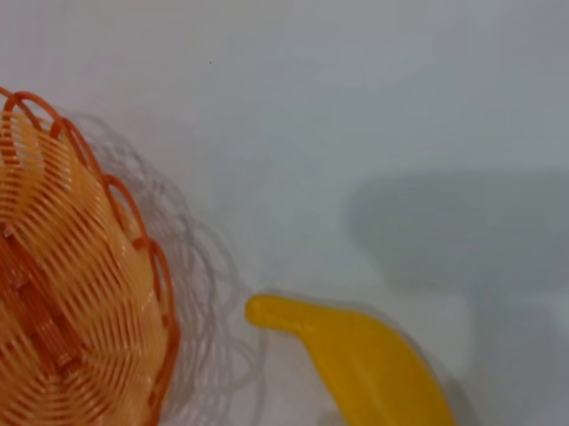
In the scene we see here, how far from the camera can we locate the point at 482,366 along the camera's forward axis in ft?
0.674

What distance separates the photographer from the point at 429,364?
20.8cm

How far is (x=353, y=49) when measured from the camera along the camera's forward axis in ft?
0.867

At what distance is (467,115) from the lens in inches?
9.61

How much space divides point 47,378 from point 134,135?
116 mm

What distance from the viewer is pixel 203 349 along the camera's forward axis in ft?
0.725

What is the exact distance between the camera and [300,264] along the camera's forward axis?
22.8cm

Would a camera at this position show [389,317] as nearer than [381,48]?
Yes

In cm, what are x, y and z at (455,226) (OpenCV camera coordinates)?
(6.9, 0.5, 22.7)

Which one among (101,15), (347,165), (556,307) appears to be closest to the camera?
(556,307)

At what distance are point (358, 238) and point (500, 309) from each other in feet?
0.203

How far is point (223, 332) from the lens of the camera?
222mm

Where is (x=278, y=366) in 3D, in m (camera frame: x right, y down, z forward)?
(-0.005, 0.061, 0.215)

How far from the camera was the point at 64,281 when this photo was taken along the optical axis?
0.231m

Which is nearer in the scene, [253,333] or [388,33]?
[253,333]

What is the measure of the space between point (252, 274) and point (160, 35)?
0.140 meters

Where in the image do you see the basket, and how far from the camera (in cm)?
(61, 294), 22.9 cm

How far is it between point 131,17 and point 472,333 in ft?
0.757

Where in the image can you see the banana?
(373,364)
